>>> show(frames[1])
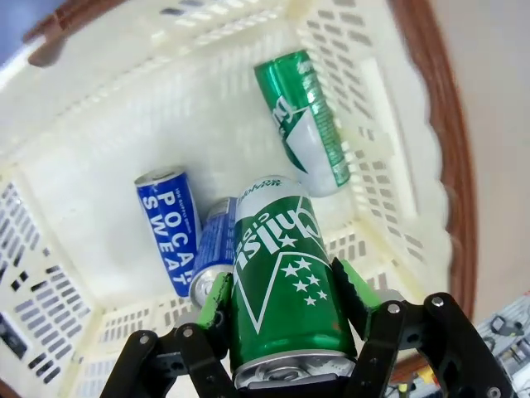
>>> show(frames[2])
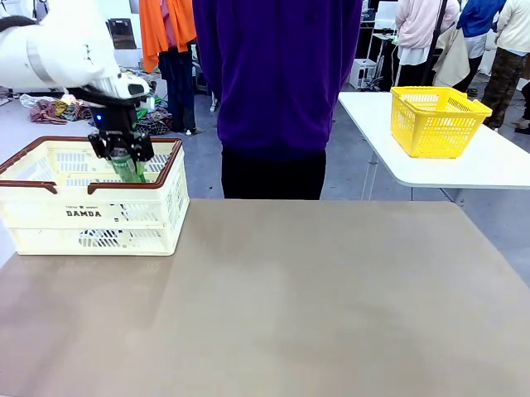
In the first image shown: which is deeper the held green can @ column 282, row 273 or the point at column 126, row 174 the point at column 126, row 174
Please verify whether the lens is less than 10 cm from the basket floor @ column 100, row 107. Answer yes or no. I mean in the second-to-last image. no
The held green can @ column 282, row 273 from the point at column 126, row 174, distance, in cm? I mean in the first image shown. around 24.7 cm
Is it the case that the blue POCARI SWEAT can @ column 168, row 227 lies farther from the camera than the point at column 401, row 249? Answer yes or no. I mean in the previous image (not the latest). yes
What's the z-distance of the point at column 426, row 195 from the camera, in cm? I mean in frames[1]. around 14.7 cm
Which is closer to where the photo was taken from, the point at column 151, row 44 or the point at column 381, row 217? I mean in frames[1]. the point at column 151, row 44
